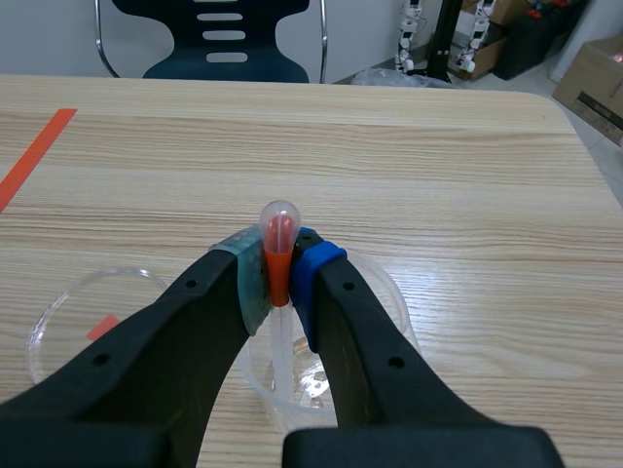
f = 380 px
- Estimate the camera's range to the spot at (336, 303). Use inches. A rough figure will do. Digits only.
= 3
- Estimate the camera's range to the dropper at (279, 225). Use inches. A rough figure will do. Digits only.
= 4
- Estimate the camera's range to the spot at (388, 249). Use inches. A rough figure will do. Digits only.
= 12
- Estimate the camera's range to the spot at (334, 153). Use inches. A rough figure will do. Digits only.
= 14
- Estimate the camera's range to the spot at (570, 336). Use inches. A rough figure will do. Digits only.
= 10
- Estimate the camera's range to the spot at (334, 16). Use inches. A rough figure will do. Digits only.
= 52
